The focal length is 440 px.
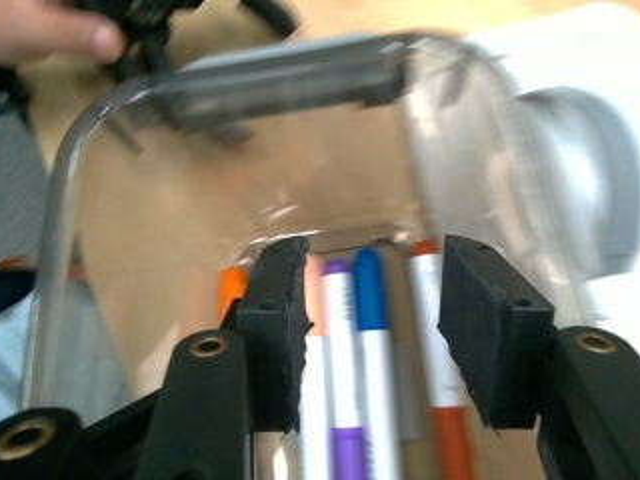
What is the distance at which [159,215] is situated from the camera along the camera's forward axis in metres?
0.27

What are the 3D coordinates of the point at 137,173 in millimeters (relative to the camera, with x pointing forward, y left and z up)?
(187, 77, 28)

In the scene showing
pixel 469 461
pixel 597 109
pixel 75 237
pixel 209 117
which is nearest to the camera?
pixel 75 237

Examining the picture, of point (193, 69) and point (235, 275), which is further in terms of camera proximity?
point (235, 275)

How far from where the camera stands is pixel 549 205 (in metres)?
0.13

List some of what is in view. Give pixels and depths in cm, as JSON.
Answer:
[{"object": "blue marker", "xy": [371, 301], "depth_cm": 23.4}, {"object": "red marker", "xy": [435, 383], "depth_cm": 21.7}, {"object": "purple marker", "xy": [345, 391], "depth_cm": 22.1}]

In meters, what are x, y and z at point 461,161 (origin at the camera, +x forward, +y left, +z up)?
(0.179, -0.059, 0.033)

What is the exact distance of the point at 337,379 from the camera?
22.4cm

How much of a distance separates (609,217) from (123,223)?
0.758ft

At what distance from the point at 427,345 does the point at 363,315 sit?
3.7 cm

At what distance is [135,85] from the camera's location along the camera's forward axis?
0.540 ft

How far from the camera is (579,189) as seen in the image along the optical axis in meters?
0.23

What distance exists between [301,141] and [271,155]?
0.074ft

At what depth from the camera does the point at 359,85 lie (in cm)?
16.8

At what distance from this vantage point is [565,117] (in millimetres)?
237

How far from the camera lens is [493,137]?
0.15 meters

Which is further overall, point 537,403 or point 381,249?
point 381,249

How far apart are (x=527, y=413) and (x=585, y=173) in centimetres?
19.7
